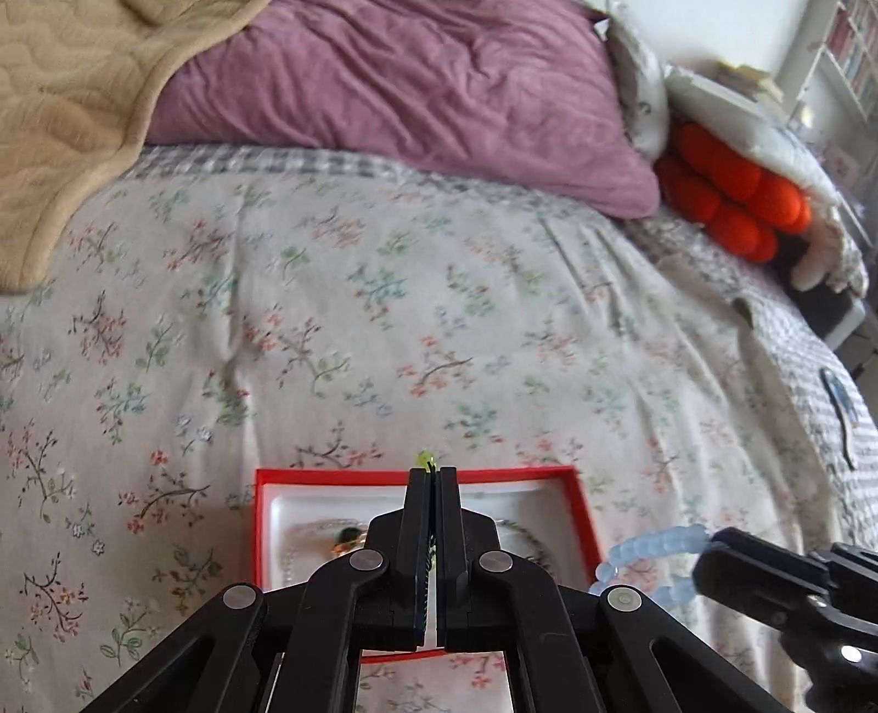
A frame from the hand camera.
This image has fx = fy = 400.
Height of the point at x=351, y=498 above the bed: 35 mm
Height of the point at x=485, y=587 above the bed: 159 mm
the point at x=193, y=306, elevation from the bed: 20 mm
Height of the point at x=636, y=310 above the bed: 21 mm
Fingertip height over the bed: 117 mm
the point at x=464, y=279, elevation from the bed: 21 mm
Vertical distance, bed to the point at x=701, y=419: 0 mm
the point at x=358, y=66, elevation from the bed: 122 mm
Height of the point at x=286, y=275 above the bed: 27 mm
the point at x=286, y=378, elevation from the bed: 0 mm
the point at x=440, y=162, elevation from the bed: 21 mm
